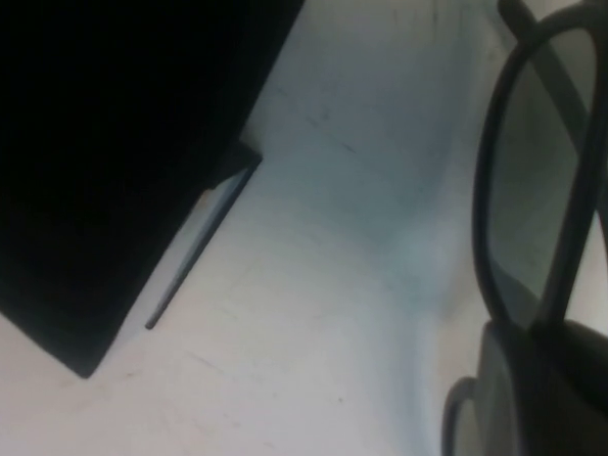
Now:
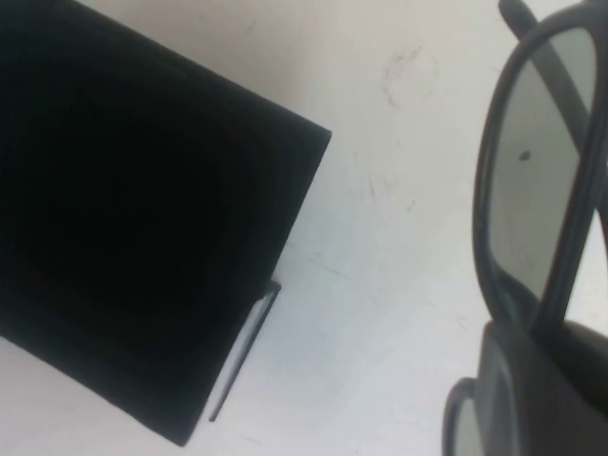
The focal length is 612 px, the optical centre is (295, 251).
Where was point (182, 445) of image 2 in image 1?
[86, 374]
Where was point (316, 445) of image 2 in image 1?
[288, 379]
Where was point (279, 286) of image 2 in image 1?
[259, 157]
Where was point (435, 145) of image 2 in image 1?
out of view
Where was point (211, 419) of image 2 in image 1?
[148, 326]
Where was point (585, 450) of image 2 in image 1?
on the gripper
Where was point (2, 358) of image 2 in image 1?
out of view
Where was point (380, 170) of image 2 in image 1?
out of view
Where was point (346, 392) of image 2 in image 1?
[340, 320]
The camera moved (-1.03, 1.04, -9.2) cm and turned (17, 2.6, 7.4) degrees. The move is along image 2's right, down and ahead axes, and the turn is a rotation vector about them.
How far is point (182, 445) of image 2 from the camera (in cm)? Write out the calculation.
In image 1: (86, 374)
Lens distortion: small
With the camera's turn undone = (86, 374) rotated by (-17, -2.6, -7.4) degrees = (59, 619)
Shift in y = 619 - 445 = 174 px
Pixels from centre = 619 - 251 = 368 px
Depth = (focal length * move down - pixels from centre * move ahead) / shift = (612 * 1.04 - 368 * (-9.2)) / 174 = (636.48 - (-3385.6)) / 174 = 4022.08 / 174 = 23.1 cm
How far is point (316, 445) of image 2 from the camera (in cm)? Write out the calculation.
In image 1: (288, 379)
Lens distortion: small
With the camera's turn undone = (288, 379) rotated by (-17, -2.6, -7.4) degrees = (289, 589)
Shift in y = 589 - 445 = 144 px
Pixels from centre = 589 - 251 = 338 px
Depth = (focal length * move down - pixels from centre * move ahead) / shift = (612 * 1.04 - 338 * (-9.2)) / 144 = (636.48 - (-3109.6)) / 144 = 3746.08 / 144 = 26.0 cm
